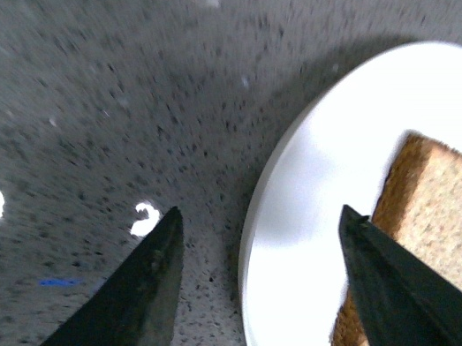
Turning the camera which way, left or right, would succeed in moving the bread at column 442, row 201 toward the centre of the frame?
right
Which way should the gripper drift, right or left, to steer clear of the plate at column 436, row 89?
left
